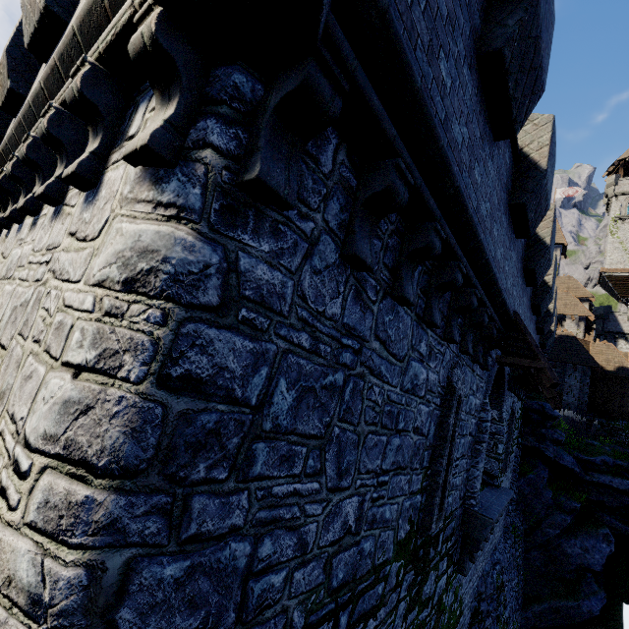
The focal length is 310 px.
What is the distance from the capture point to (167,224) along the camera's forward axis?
1733mm

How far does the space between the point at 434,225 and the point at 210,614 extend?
3.53 meters

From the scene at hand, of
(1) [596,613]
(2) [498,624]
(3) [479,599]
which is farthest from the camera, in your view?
(1) [596,613]

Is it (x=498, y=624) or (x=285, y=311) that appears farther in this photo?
(x=498, y=624)

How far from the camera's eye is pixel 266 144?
1809 mm

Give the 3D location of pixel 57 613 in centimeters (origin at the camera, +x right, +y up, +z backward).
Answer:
(-115, -134, -141)

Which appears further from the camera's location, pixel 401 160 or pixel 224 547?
pixel 401 160

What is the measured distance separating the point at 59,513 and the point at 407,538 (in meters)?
4.44

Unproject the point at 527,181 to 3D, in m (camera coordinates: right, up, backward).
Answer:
(3.84, 2.40, -5.68)

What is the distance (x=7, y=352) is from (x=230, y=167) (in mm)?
2464

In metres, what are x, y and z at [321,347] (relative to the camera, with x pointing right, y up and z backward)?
(0.06, -0.26, -2.47)

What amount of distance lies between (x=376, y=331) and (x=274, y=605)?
233 cm

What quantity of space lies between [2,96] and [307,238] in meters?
8.71

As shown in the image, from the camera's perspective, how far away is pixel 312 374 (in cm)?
241

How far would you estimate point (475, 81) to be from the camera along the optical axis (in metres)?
3.56

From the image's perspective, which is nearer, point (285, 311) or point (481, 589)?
point (285, 311)

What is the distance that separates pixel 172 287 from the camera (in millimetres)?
1670

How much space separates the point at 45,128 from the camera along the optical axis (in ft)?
9.40

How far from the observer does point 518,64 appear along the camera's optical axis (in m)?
3.62

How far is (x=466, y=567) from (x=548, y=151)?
8.53m

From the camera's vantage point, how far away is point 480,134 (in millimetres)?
3912

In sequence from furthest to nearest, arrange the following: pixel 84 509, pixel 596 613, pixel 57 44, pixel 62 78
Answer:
pixel 596 613 > pixel 57 44 > pixel 62 78 > pixel 84 509

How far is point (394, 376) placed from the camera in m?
3.58
